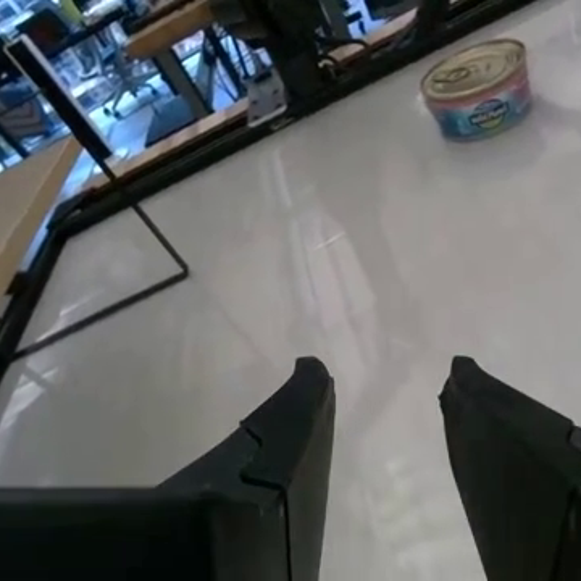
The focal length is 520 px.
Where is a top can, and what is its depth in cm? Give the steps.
Location: (481, 66)
Endpoints: (423, 94), (523, 48)
Apparent span = √((523 - 423)² + (94 - 48)²) = 110 px
Physical span ≈ 8.3 cm
Depth = focal length × physical span / apparent span = 520 × 8.3 / 110 = 39.2 cm
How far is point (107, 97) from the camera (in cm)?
358.8
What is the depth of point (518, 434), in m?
0.071
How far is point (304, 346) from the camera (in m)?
0.343
